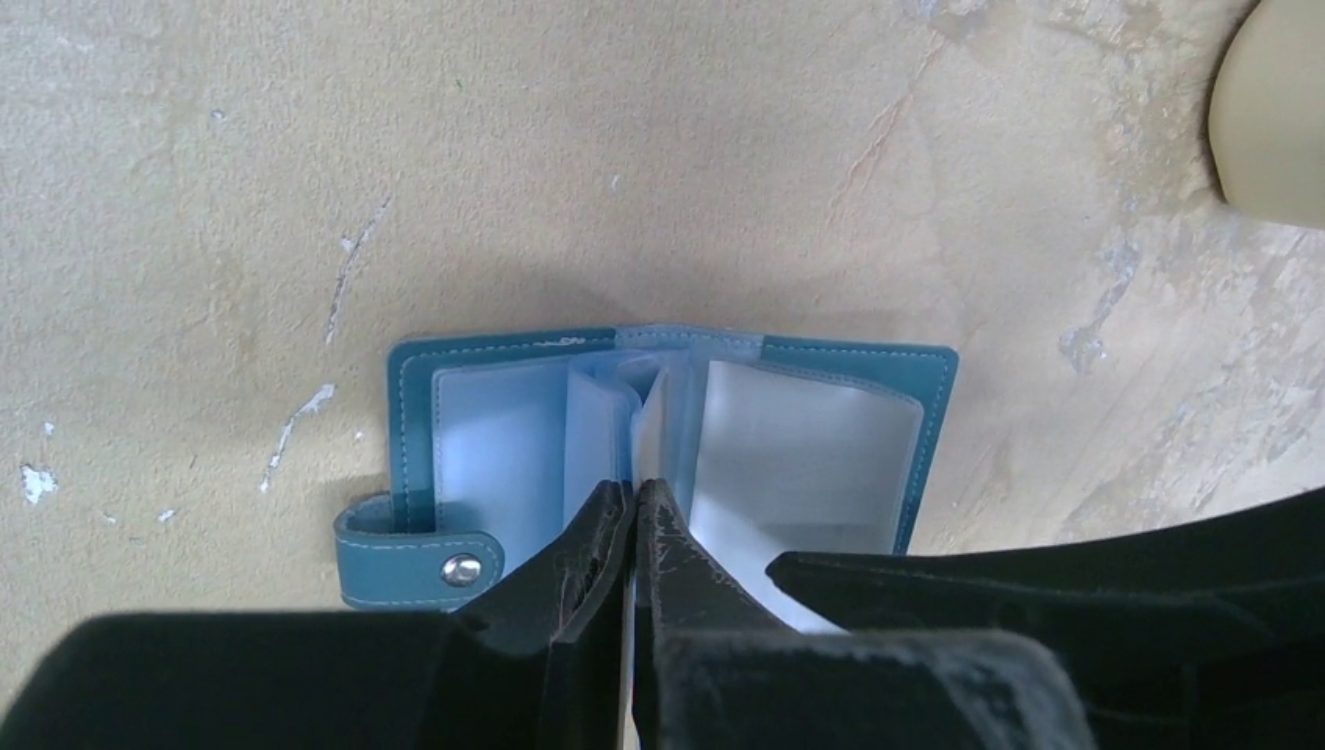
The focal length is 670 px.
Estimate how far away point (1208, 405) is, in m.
0.357
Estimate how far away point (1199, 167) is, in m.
0.274
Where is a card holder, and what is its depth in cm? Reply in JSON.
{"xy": [785, 425], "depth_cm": 19.2}
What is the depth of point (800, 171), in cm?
19.0
